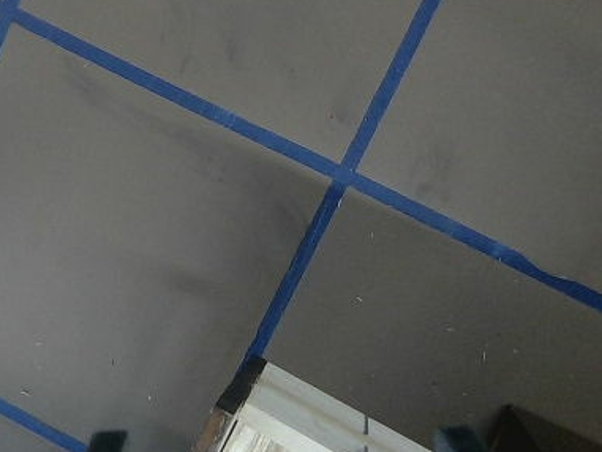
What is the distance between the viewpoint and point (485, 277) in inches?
18.38

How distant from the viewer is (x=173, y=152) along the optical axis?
46.1 centimetres

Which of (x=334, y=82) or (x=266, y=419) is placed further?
(x=334, y=82)

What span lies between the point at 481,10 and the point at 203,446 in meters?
0.30

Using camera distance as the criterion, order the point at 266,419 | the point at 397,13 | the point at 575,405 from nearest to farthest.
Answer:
the point at 266,419 → the point at 397,13 → the point at 575,405

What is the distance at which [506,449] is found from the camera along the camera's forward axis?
1.490 ft

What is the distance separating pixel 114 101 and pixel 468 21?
22.3cm

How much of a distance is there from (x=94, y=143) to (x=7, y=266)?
103 mm

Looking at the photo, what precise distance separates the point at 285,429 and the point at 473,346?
19.6 cm

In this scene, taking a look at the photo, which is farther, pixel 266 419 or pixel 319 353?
pixel 319 353

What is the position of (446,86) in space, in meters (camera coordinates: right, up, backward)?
(0.087, 0.085, -0.452)

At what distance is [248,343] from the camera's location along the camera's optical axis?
1.567ft

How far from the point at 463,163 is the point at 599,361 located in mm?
147

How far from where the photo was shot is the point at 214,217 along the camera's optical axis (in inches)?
18.36

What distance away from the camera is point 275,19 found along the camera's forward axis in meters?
0.45

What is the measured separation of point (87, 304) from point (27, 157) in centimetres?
10.5

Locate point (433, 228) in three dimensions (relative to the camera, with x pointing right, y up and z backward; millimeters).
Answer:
(81, -1, -464)

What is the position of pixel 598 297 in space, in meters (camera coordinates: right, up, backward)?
(0.179, -0.043, -0.467)

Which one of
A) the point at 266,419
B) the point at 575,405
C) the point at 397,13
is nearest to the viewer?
the point at 266,419

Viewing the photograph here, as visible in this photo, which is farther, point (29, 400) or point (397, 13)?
point (29, 400)

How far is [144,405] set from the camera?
0.49m

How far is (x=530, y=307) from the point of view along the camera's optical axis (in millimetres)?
469

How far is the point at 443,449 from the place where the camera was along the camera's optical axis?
5.91 inches
